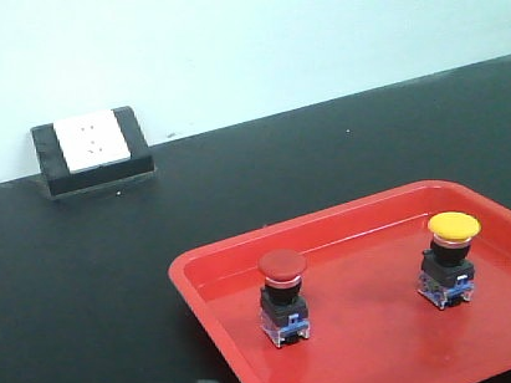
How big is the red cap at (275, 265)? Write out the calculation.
Actual span ≈ 3.4 cm
Endpoints: (260, 259), (300, 275)
Span in the image = sqrt((300 - 260)^2 + (275 - 259)^2) = 43 px
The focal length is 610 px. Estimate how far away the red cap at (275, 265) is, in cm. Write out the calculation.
Distance = focal length * actual span / span in the image = 610 * 3.4 / 43 = 48.2 cm
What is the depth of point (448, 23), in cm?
100.6
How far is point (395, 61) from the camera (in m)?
1.009
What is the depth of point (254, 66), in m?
0.927
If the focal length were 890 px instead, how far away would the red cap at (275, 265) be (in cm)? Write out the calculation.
Distance = focal length * actual span / span in the image = 890 * 3.4 / 43 = 70.4 cm
